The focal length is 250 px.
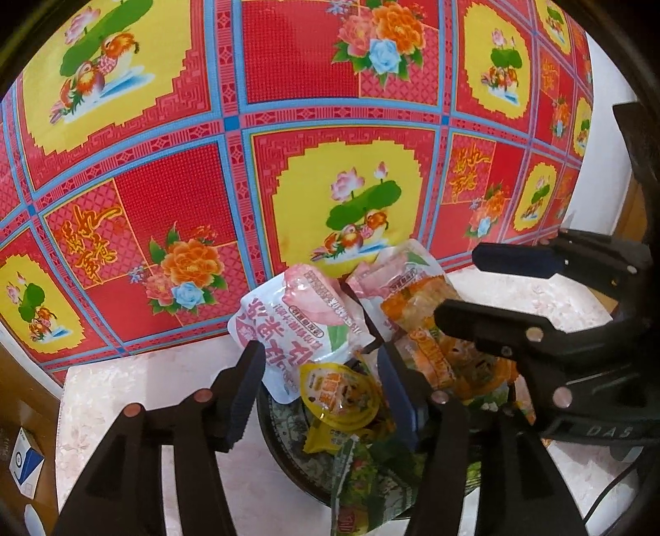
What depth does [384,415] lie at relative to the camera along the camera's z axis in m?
0.118

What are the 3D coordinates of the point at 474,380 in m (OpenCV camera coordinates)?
(0.083, 0.054, 0.109)

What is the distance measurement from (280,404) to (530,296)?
273mm

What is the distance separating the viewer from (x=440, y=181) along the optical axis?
0.176 m

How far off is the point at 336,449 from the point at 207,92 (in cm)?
19.4

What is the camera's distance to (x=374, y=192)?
0.545 feet

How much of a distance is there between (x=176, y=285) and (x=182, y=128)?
105 mm

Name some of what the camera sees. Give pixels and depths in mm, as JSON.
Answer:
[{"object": "yellow jelly cup", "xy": [338, 392], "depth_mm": 121}, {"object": "marbled white tabletop", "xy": [144, 384], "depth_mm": 153}, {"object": "dark bowl", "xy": [281, 445], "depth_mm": 117}]

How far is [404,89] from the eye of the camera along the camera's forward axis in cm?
12.0

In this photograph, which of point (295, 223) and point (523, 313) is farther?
point (295, 223)

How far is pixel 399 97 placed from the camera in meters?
0.123

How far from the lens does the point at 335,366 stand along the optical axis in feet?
0.437

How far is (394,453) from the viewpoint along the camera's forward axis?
3.49 inches

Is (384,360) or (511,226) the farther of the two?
(511,226)

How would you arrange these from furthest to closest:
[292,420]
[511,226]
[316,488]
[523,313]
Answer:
[511,226] > [292,420] > [316,488] > [523,313]

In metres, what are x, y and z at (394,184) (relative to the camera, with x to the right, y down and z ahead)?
(0.054, -0.069, 0.166)

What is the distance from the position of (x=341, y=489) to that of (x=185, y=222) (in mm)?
159

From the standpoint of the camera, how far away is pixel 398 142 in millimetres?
145
